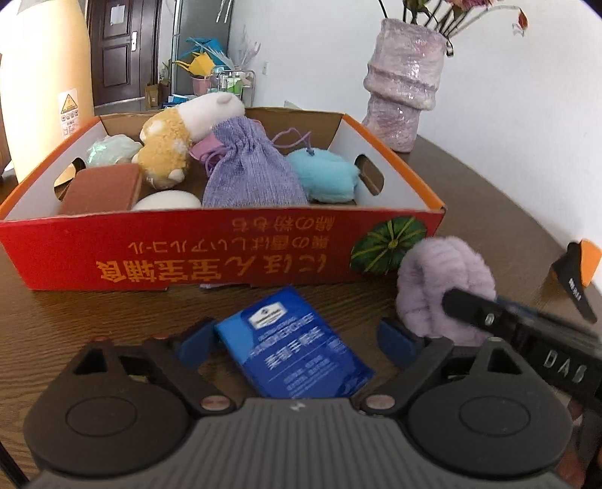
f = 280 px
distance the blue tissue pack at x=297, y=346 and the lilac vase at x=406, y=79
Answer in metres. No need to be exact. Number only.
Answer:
0.44
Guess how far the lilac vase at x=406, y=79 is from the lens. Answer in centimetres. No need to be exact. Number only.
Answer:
37
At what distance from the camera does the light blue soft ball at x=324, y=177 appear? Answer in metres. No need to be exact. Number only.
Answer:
0.27
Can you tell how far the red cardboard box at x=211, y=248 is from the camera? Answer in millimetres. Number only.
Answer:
159
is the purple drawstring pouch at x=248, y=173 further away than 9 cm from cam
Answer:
Yes.
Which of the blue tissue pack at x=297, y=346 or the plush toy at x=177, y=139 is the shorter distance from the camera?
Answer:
blue tissue pack
